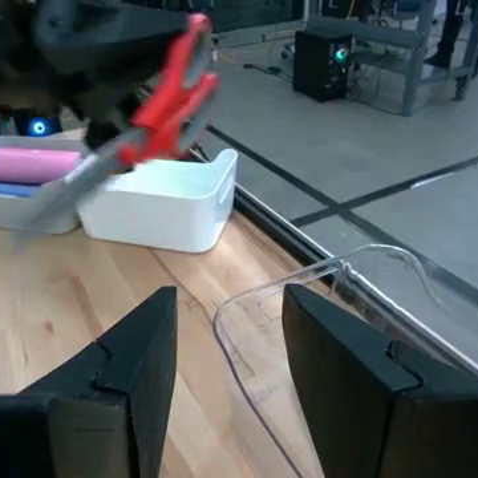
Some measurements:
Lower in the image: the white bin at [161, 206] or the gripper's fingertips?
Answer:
the gripper's fingertips
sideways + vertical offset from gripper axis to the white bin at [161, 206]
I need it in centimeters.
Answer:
5 to the left / 8 down
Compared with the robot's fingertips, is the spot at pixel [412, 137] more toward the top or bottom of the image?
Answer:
top
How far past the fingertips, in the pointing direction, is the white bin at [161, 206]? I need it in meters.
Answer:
0.38
